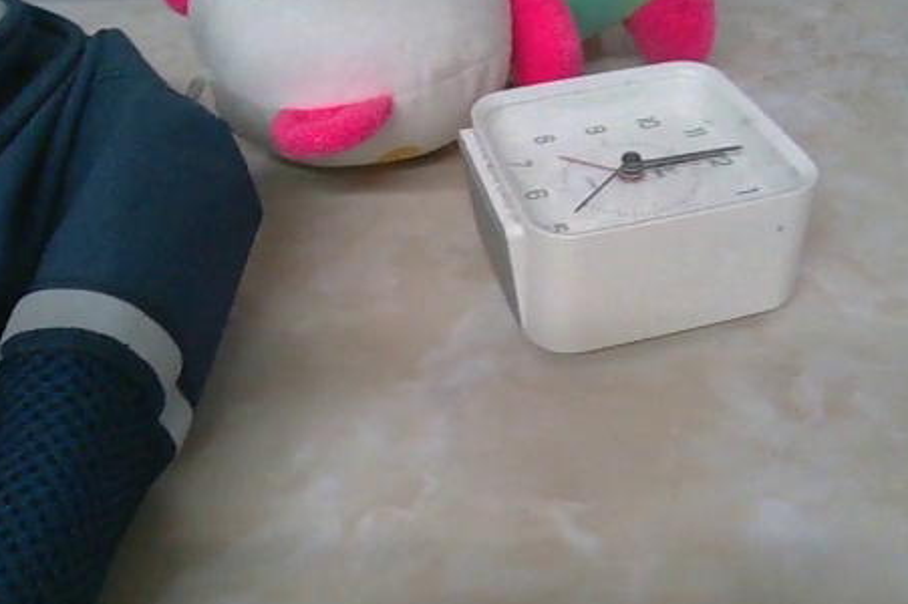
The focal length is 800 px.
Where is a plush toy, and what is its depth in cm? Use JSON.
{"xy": [355, 19], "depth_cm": 24.5}
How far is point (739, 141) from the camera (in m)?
0.23
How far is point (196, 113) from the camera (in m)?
0.22
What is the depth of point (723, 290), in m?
0.22
